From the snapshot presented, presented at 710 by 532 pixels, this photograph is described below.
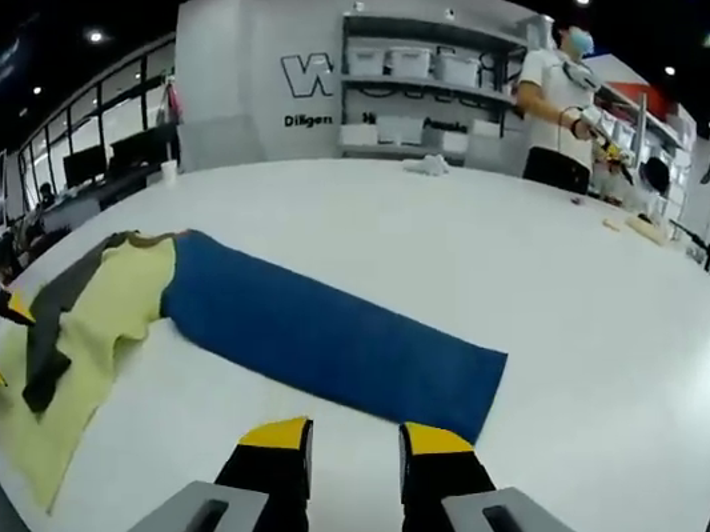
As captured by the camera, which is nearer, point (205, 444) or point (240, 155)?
point (205, 444)

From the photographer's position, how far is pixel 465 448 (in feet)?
0.249

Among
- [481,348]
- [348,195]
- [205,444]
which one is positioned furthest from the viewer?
[348,195]

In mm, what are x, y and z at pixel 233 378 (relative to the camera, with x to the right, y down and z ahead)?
(-85, 77, 174)

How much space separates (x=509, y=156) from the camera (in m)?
1.649

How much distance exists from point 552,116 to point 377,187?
0.906m

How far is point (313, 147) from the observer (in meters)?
2.518

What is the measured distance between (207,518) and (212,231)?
0.433 meters

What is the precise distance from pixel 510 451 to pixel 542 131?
129.9 cm

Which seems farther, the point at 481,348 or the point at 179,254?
the point at 179,254

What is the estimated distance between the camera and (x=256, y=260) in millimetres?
317

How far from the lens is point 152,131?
235.6cm

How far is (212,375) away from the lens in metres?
0.174

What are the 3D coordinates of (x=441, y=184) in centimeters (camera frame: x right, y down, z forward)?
(22.7, -21.7, 70.1)

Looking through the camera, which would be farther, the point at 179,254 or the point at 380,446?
the point at 179,254

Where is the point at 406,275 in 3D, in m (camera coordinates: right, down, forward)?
(0.055, 0.010, 0.297)

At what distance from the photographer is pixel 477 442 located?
0.132 meters

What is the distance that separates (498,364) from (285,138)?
9.029 ft

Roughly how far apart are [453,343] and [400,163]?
0.900m

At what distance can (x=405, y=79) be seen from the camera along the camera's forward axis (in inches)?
65.37

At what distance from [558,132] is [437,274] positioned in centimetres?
114.5

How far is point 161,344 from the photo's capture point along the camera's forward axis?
0.195 metres

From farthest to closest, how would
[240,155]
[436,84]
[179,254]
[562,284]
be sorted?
[436,84] → [240,155] → [179,254] → [562,284]
